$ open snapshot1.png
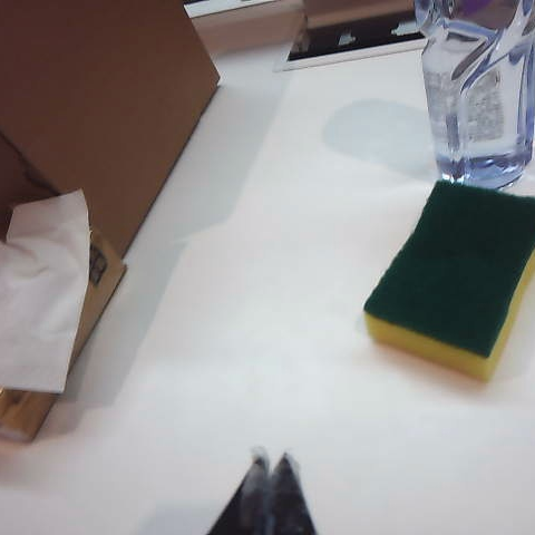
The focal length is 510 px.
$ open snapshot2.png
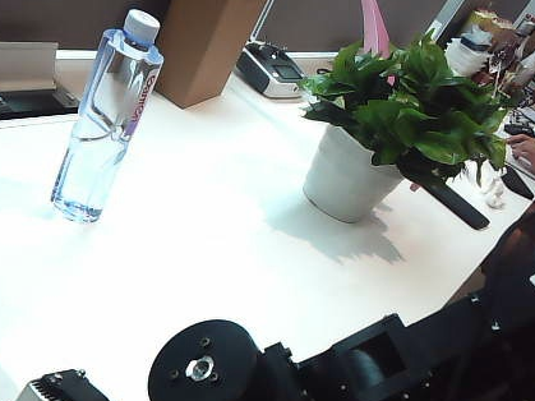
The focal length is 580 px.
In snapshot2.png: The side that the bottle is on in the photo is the left.
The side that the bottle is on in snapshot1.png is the right.
